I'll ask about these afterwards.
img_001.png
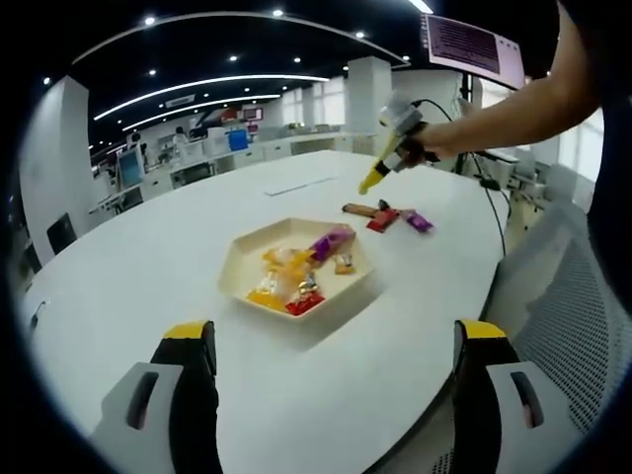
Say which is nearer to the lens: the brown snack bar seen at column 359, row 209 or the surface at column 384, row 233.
the surface at column 384, row 233

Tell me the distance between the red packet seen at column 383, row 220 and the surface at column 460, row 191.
421 mm

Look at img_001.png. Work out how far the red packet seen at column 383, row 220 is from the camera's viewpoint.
406 mm

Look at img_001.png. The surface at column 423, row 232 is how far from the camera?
383 mm

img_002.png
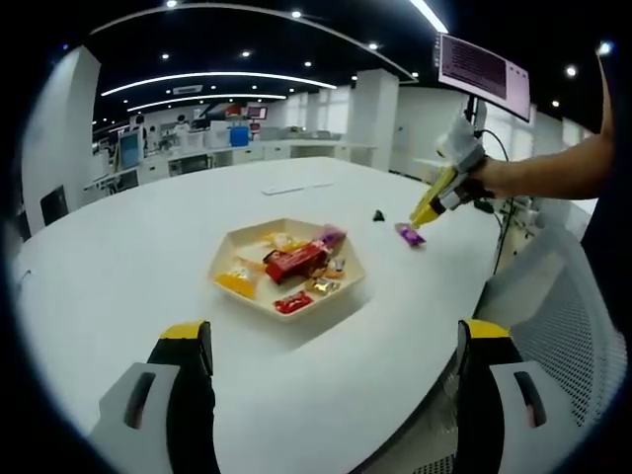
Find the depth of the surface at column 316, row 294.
253 mm

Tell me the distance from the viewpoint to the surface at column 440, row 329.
215 mm

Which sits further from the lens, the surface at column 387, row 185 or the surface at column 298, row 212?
the surface at column 387, row 185

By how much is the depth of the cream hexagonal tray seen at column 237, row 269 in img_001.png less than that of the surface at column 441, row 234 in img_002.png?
169 mm

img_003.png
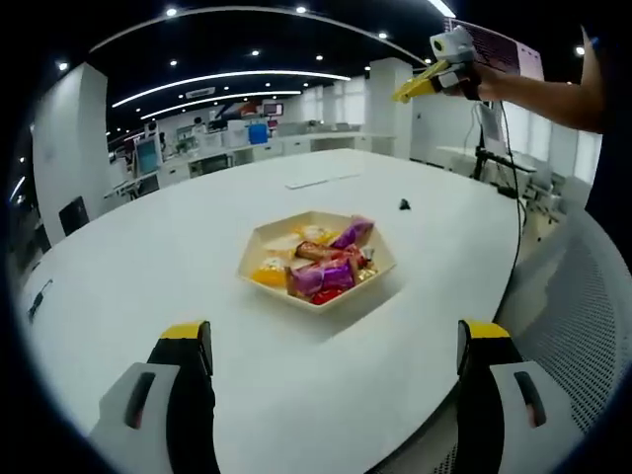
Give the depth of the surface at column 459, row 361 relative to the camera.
72 mm

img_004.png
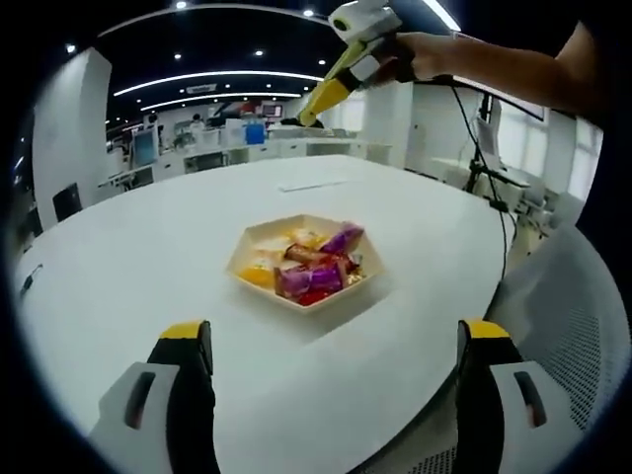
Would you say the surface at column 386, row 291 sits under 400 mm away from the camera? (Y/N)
Y

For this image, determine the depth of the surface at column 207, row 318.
201 mm

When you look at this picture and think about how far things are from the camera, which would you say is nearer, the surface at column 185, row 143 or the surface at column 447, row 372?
the surface at column 447, row 372

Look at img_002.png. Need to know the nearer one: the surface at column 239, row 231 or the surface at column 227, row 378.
the surface at column 227, row 378

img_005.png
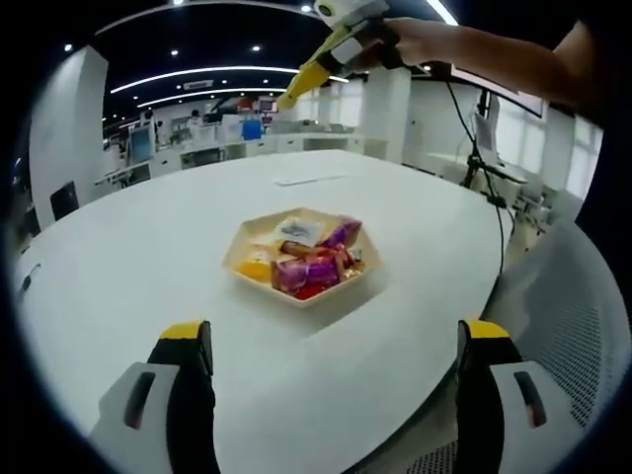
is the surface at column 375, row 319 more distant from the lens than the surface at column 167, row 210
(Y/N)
N

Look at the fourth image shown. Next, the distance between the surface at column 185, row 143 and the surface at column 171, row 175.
3271 mm

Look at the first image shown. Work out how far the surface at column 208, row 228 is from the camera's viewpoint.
439 mm

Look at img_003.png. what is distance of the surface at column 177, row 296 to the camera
232 mm

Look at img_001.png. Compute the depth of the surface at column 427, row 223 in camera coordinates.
378 mm

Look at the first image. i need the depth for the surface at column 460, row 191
610 mm

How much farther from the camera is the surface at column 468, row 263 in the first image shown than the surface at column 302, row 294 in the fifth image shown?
69 mm

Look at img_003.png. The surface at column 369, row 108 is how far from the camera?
4132 mm

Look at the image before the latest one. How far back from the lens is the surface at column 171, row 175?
1697 mm

